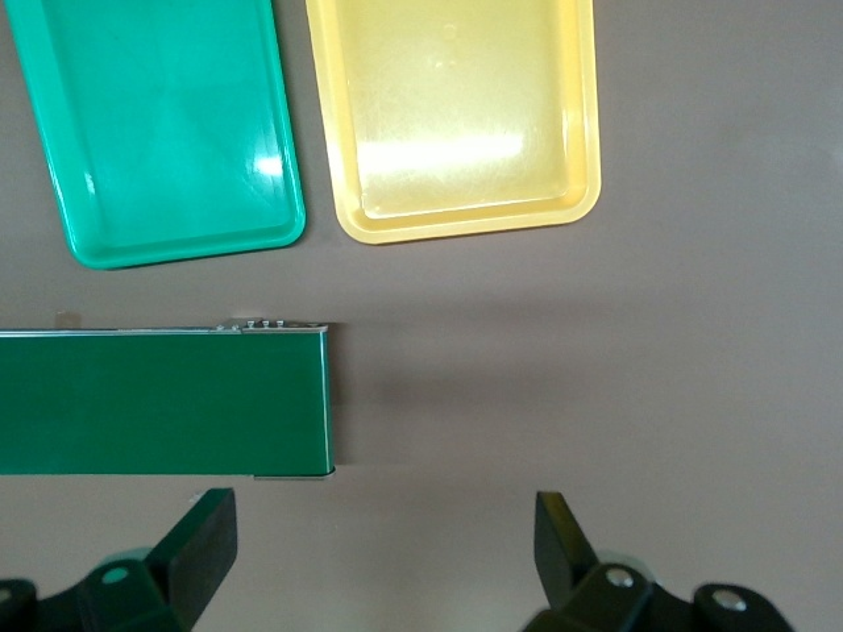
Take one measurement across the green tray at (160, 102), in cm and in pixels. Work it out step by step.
Physical span ≈ 24.8 cm
Edges: (42, 139), (285, 100)
Apparent span = √((285 - 42)² + (139 - 100)²) = 246 px
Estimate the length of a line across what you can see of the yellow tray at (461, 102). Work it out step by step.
Physical span ≈ 26.2 cm
Edges: (324, 123), (595, 107)
Apparent span = √((595 - 324)² + (123 - 107)²) = 271 px
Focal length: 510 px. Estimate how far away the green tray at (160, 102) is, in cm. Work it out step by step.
Distance = focal length × physical span / apparent span = 510 × 24.8 / 246 = 51.4 cm
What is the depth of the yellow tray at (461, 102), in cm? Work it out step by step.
Distance = focal length × physical span / apparent span = 510 × 26.2 / 271 = 49.3 cm
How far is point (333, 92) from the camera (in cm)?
49.1
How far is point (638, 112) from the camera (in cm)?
51.1
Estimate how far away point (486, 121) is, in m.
0.514
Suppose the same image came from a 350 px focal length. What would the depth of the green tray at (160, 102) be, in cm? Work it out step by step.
Distance = focal length × physical span / apparent span = 350 × 24.8 / 246 = 35.3 cm
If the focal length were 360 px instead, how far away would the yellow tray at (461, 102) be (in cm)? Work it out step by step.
Distance = focal length × physical span / apparent span = 360 × 26.2 / 271 = 34.8 cm
